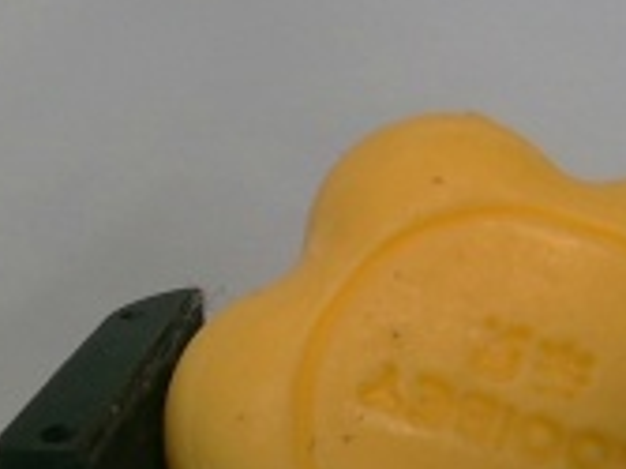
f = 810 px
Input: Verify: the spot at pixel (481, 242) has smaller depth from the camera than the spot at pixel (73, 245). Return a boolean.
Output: True
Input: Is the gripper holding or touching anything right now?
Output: Its dark finger appears to be up against a yellow object with a rounded, lobed edge.
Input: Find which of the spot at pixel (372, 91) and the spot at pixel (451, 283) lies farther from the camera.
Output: spot at pixel (372, 91)
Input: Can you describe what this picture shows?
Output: A close-up of a yellow, scallop-edged object with raised lettering, beside a dark gripper finger against a plain grey background.
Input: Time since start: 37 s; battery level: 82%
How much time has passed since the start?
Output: 37 seconds
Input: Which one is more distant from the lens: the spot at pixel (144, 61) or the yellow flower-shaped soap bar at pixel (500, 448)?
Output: spot at pixel (144, 61)
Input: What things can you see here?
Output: A yellow lobed object, a dark gripper finger, a plain grey surface
